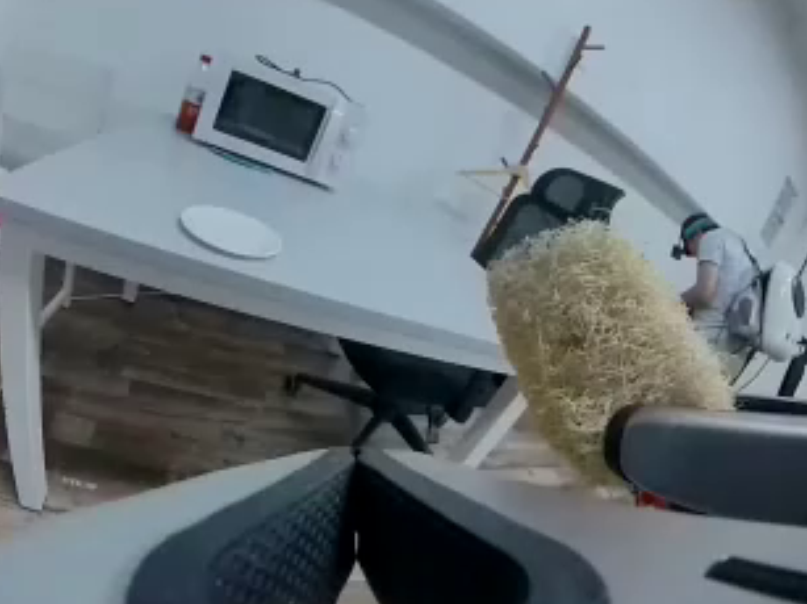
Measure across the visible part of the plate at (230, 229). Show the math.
Physical size ≈ 15.2 cm
Edge pixels: (178, 218), (280, 244)
Size in pixels = √((280 - 178)² + (244 - 218)²) = 105 px
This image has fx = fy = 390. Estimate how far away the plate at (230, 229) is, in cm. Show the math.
Depth = focal length · physical size / size in pixels = 390 · 15.2 / 105 = 56.5 cm
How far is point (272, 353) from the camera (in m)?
1.59
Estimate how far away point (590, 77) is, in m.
1.51
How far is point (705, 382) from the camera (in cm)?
9.3
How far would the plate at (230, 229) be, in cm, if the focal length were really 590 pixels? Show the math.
Depth = focal length · physical size / size in pixels = 590 · 15.2 / 105 = 85.4 cm
